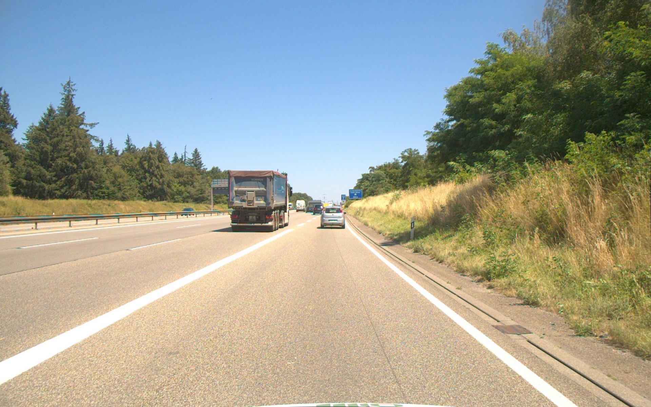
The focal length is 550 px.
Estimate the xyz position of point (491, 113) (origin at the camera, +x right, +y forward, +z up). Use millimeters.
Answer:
(10951, 37417, 5664)

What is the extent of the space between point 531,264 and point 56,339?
8.84m

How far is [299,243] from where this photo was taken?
72.4 ft

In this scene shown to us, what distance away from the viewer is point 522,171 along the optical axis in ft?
60.5

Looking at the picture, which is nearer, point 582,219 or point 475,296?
point 475,296

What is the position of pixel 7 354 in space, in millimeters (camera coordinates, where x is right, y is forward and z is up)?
(-3241, 5497, -1480)

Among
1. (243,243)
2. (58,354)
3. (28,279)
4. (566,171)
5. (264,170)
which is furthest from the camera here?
(264,170)

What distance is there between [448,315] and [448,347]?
166cm

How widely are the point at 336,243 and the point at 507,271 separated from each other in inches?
459

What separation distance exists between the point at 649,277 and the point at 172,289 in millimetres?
7740

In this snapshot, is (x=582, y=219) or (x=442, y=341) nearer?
(x=442, y=341)

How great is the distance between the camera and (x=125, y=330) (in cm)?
661

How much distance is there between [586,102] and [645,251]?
12.2 metres

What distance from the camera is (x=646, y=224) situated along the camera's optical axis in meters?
9.05

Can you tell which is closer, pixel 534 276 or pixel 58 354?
pixel 58 354

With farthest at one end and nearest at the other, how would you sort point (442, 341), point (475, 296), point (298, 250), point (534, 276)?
point (298, 250) > point (534, 276) > point (475, 296) > point (442, 341)

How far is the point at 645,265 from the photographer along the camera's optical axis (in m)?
7.16

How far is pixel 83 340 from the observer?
20.2 ft

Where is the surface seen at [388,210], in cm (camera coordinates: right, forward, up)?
(489, 4684, -83)

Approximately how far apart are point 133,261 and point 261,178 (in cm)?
1535

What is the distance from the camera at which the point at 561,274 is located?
9.29 meters

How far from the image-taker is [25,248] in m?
18.6

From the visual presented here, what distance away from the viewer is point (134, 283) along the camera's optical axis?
10.4 metres
